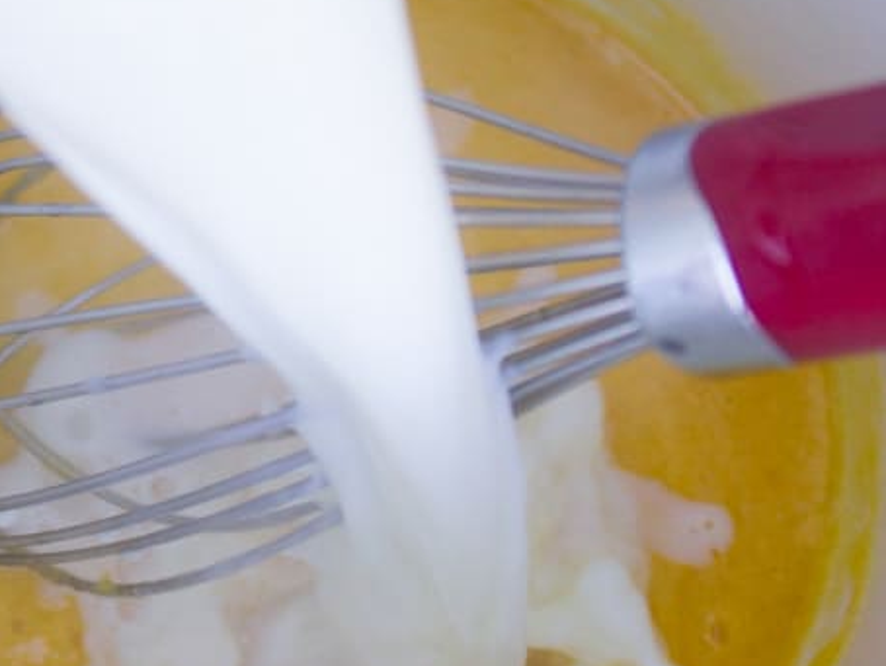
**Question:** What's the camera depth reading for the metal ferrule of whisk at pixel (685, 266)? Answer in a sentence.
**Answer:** Its depth is about 324 millimeters.

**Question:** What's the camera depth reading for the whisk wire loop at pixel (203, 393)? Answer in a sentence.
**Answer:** Its depth is about 423 millimeters.

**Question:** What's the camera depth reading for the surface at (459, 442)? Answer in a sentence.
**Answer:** Its depth is about 359 millimeters.

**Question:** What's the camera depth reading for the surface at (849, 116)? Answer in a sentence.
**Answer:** Its depth is about 316 millimeters.

